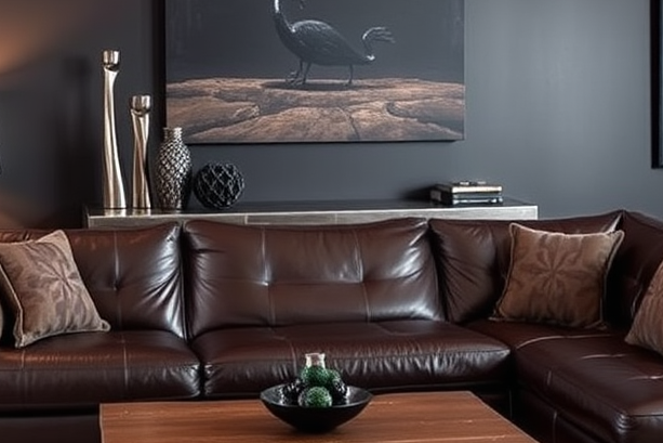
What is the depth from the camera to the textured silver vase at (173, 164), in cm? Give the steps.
Opposite edges: (173, 127), (173, 213)
Actual size parallel to the image plane ≈ 36.8 cm
Apparent size = 213 − 127 = 86 px
Focal length ≈ 1460 px
Depth = focal length × actual size ÷ apparent size = 1460 × 36.8 ÷ 86 = 624.7 cm
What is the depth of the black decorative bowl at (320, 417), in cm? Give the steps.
Opposite edges: (260, 396), (368, 403)
Actual size parallel to the image plane ≈ 29.0 cm
Apparent size = √((368 − 260)² + (403 − 396)²) = 108 px
Depth = focal length × actual size ÷ apparent size = 1460 × 29.0 ÷ 108 = 392.0 cm
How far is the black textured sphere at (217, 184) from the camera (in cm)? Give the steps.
Opposite edges: (191, 187), (244, 187)
Actual size parallel to the image plane ≈ 23.2 cm
Apparent size = 244 − 191 = 53 px
Depth = focal length × actual size ÷ apparent size = 1460 × 23.2 ÷ 53 = 639.1 cm
